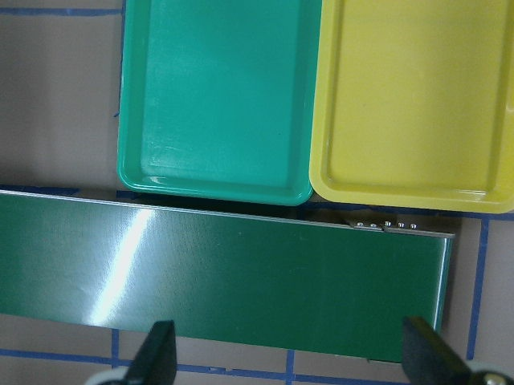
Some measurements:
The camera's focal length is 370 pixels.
Input: What distance is the green tray at (218, 78) from the camera at? Reply in plain English.
Output: The camera's distance to the green tray at (218, 78) comes out to 482 mm.
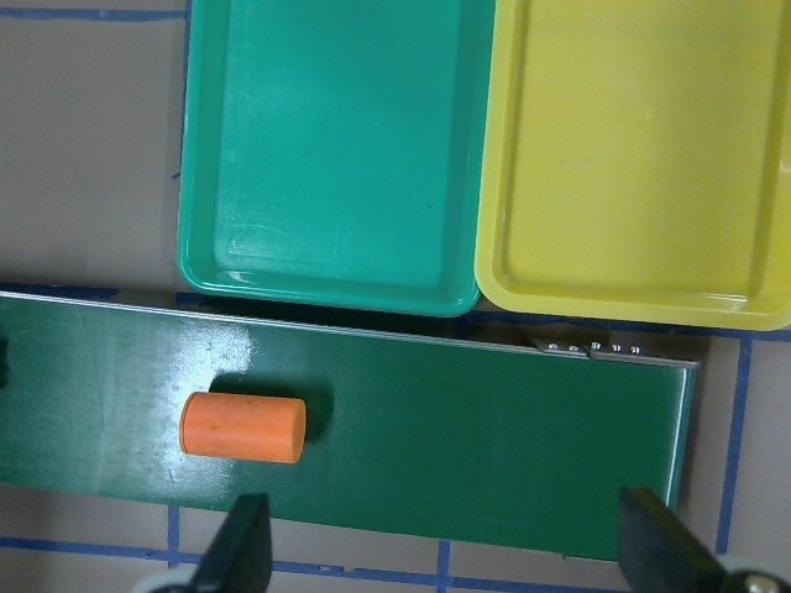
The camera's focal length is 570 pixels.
Input: What distance is the green tray at (334, 129) from the camera at? Reply in plain English.
Output: The camera's distance to the green tray at (334, 129) comes out to 480 mm.
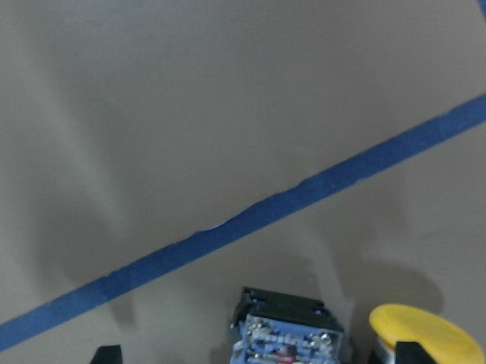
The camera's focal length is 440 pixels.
Input: What distance is the yellow button at (451, 346) from the camera at? Reply in plain English.
Output: The camera's distance to the yellow button at (451, 346) comes out to 147 mm.
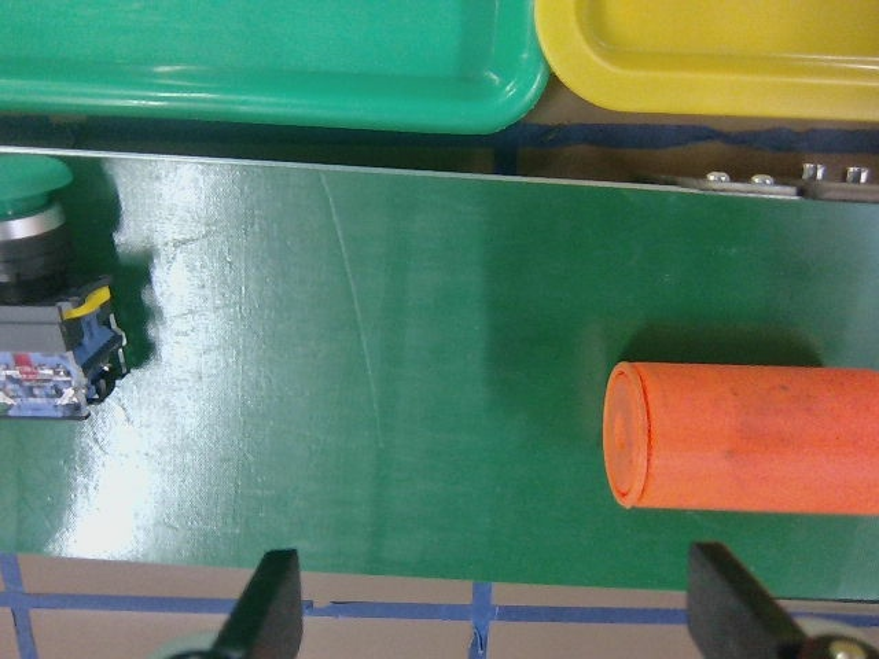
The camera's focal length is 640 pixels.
Input: What distance is the green tray at (394, 65) from the camera at? Reply in plain English.
Output: The camera's distance to the green tray at (394, 65) comes out to 255 mm.
